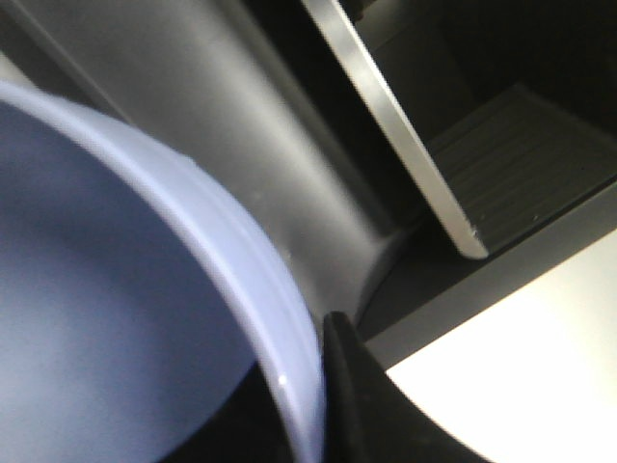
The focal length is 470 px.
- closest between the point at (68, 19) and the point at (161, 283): The point at (161, 283)
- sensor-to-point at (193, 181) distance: 97 mm
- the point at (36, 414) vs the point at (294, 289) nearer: The point at (294, 289)
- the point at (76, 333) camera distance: 159 mm
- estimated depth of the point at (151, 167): 85 mm
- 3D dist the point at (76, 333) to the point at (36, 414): 29 mm
